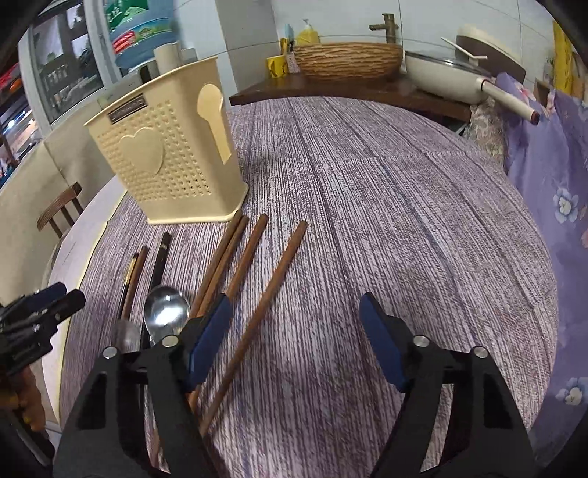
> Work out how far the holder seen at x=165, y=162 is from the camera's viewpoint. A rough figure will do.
The depth is 17 centimeters.
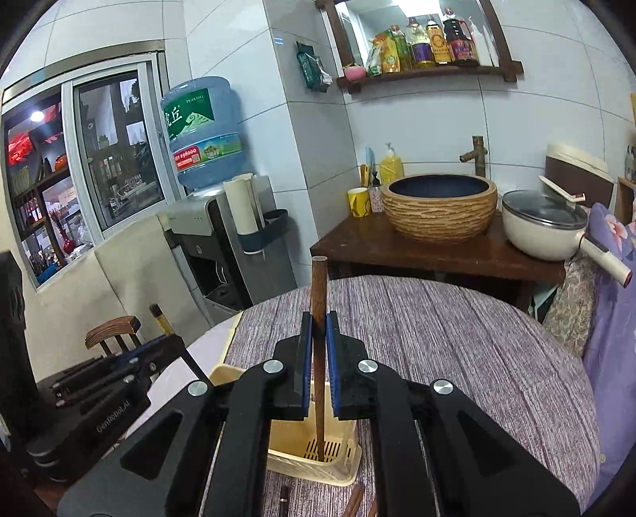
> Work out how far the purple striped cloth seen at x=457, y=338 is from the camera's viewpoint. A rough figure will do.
The depth is 35 centimeters.
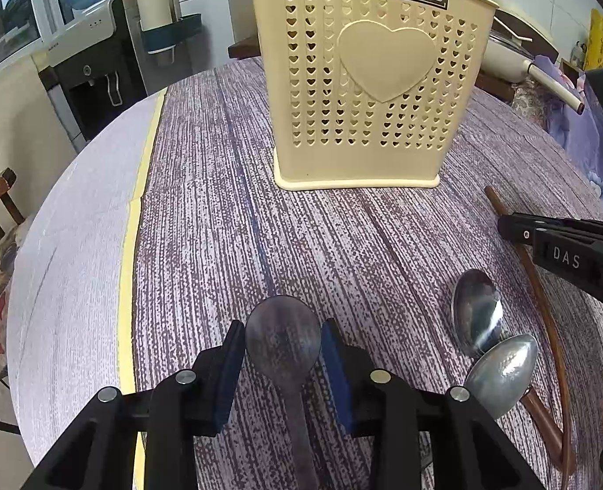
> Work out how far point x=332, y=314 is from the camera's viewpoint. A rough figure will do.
The depth is 14 centimeters.
